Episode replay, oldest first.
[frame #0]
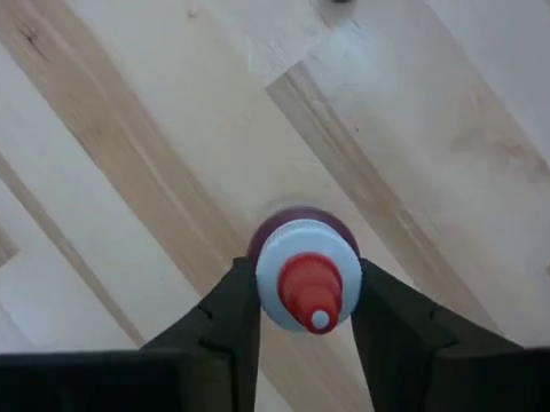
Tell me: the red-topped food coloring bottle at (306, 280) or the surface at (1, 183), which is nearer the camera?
The red-topped food coloring bottle at (306, 280).
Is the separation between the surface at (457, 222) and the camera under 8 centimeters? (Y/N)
N.
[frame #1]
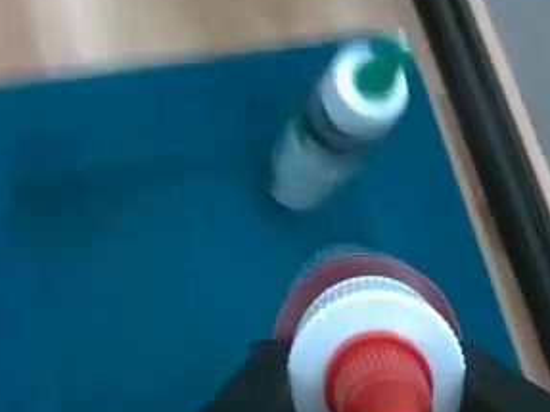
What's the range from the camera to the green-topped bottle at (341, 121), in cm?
23.0 centimeters.
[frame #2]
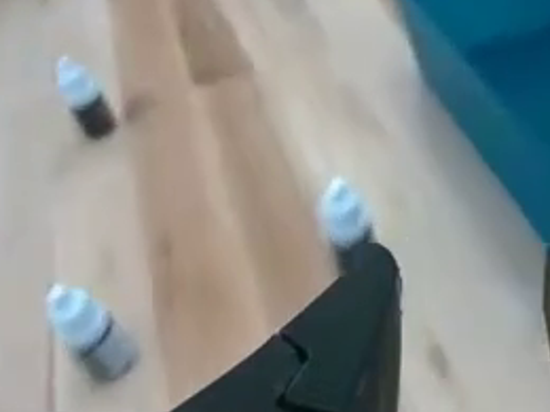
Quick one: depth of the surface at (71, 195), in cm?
39.0 centimeters.
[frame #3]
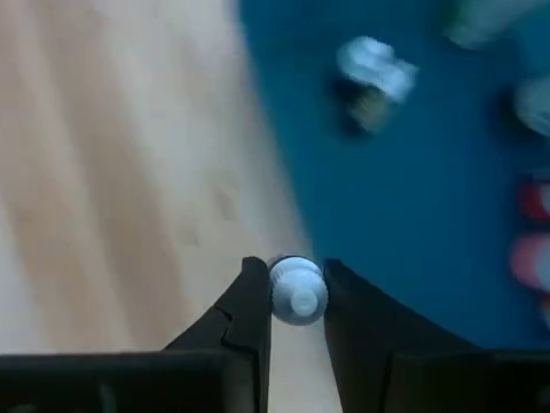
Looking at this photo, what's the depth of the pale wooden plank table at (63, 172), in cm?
20.6 centimeters.
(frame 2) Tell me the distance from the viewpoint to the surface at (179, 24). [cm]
49.2 centimeters.
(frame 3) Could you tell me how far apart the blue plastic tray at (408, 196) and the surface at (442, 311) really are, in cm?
7.4 centimeters.
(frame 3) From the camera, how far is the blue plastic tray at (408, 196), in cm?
23.2 centimeters.
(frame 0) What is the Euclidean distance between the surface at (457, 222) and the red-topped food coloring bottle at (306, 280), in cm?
13.5 centimeters.
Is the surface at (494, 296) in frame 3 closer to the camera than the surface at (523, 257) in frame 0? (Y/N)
N.
